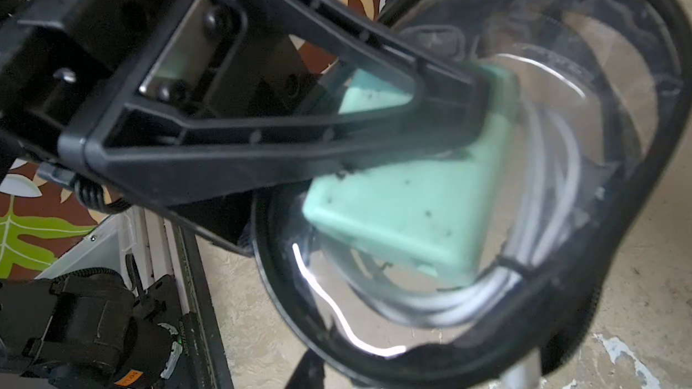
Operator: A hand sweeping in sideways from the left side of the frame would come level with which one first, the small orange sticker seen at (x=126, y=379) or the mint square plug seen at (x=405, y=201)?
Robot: The small orange sticker.
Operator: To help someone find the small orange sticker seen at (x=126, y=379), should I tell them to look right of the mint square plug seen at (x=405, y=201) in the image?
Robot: No.
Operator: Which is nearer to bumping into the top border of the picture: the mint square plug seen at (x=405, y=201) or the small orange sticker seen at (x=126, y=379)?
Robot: The mint square plug.
